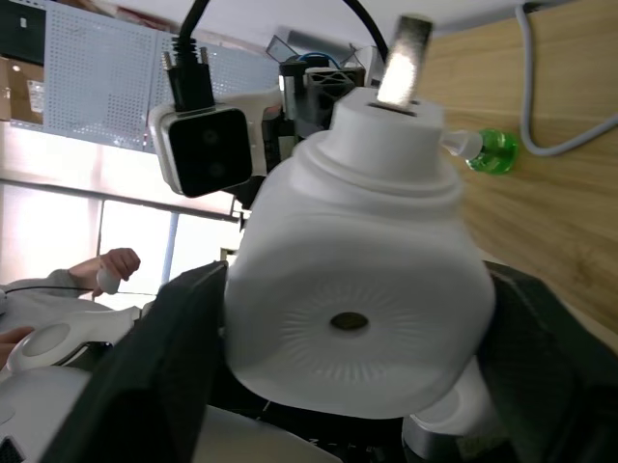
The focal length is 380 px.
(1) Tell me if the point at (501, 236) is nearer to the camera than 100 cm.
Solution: Yep
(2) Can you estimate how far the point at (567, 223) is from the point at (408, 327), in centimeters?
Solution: 30.1 cm
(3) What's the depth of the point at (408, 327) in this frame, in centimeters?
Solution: 8.4 cm
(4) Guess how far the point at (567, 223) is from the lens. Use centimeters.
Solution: 31.3 cm
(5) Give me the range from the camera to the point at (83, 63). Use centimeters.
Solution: 112.4 cm
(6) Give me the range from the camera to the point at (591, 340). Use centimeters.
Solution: 6.3 cm
